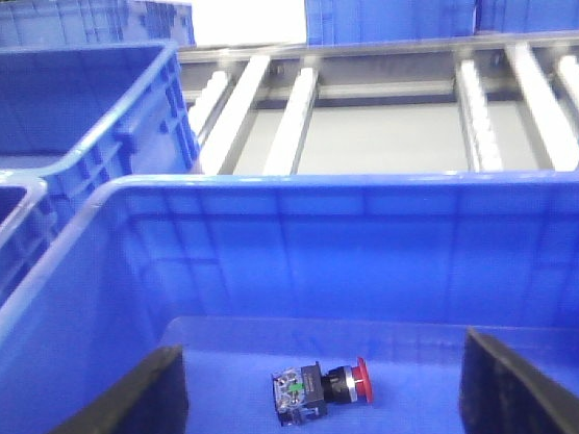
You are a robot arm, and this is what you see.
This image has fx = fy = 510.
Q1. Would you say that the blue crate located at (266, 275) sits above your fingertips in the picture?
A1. Yes

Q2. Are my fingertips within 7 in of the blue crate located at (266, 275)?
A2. No

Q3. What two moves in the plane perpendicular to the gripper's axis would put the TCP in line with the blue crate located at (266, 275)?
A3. 1.7 in left, 4.7 in down

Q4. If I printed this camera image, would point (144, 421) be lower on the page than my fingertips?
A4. Yes

